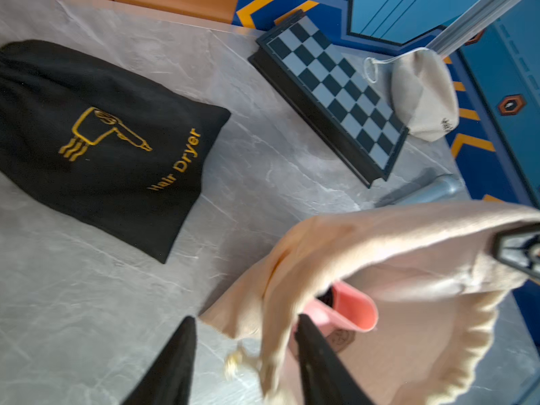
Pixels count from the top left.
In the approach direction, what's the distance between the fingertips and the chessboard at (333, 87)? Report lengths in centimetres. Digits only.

39.3

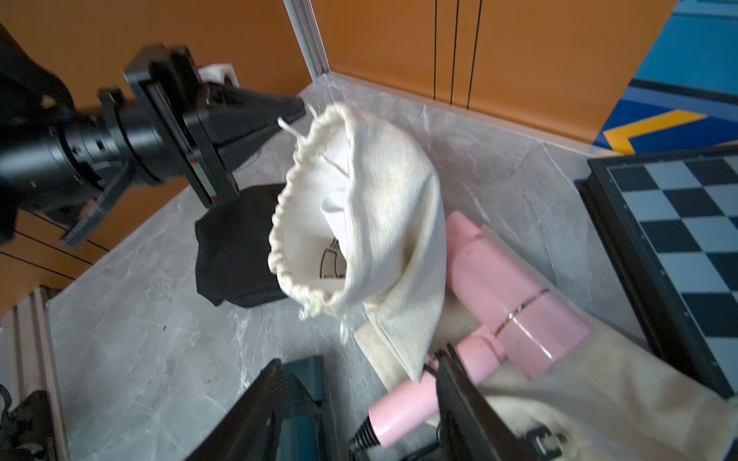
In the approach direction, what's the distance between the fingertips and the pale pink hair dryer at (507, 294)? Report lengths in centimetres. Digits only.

11.6

